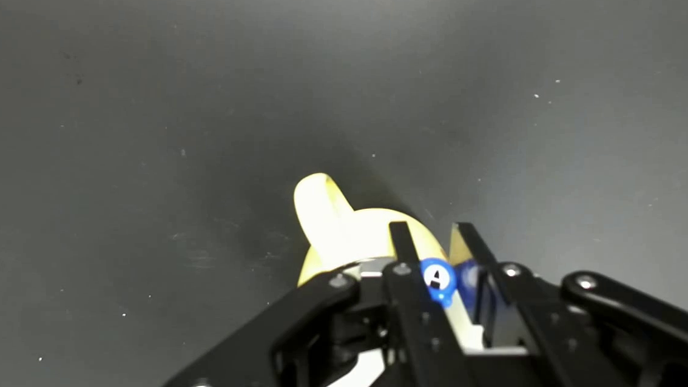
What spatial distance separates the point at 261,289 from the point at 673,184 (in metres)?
0.257

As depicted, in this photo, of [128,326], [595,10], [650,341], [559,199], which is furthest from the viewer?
[128,326]

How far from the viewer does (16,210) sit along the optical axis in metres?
0.272

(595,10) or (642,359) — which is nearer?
(642,359)

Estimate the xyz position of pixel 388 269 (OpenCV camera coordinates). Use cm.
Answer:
(1.3, 2.2, 12.8)

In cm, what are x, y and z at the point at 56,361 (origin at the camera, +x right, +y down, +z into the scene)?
(-19.3, 11.3, 30.2)

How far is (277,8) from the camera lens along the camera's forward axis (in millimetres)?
237

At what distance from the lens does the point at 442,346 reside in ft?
0.290

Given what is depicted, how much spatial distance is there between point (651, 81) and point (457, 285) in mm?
180

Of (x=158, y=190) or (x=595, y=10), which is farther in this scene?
(x=158, y=190)

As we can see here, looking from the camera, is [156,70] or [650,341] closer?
[650,341]

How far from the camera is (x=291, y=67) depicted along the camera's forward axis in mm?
245

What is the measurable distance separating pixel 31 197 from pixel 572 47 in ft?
1.052

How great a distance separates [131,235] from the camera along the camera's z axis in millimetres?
275

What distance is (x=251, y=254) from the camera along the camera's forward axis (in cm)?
27.7

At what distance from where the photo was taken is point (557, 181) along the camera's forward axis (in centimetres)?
26.0

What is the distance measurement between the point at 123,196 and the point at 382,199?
0.154 metres

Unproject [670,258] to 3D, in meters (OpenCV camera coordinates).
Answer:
(0.203, 0.040, 0.272)

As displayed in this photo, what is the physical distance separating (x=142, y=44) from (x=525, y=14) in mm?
205

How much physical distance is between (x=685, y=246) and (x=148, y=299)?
1.108 ft

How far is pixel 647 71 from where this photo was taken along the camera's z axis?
0.794ft

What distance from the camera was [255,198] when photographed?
0.267m

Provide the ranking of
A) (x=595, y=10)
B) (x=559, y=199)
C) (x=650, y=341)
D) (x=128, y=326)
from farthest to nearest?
(x=128, y=326)
(x=559, y=199)
(x=595, y=10)
(x=650, y=341)
